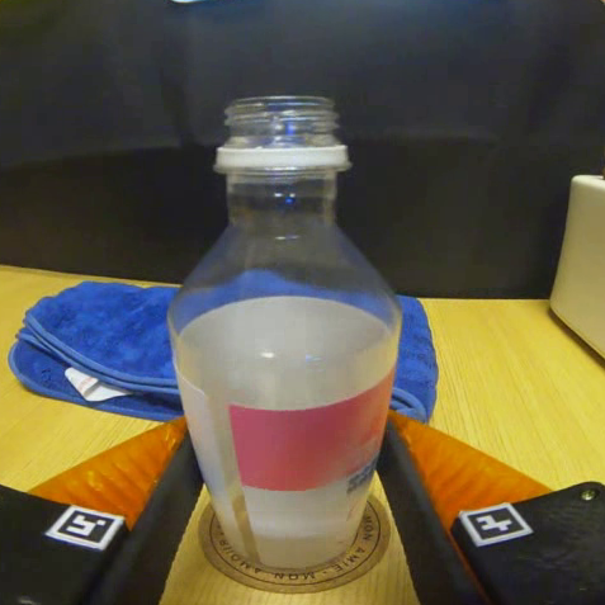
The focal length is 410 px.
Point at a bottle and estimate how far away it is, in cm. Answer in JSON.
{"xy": [282, 315], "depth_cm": 9.3}
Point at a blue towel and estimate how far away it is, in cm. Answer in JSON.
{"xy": [97, 327], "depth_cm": 30.7}
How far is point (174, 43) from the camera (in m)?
0.38
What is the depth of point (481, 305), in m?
0.40
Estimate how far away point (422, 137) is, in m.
0.36
